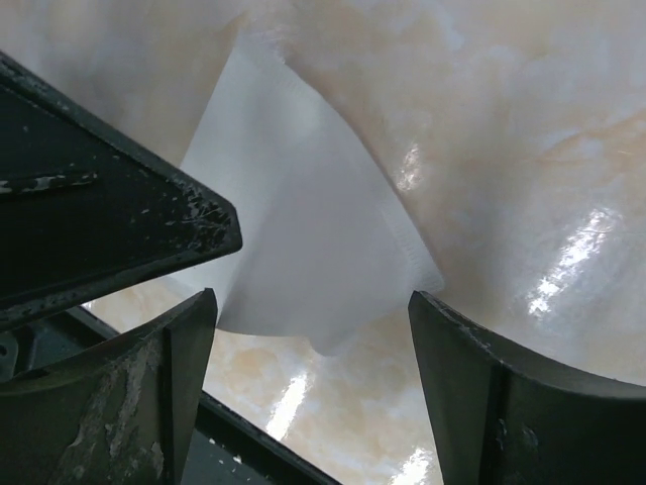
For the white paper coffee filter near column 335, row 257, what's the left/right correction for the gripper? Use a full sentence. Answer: The lateral shift required before the jaws line up with the white paper coffee filter is 0.9 centimeters right.
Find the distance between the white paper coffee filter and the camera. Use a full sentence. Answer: The camera is separated from the white paper coffee filter by 15.8 centimeters.
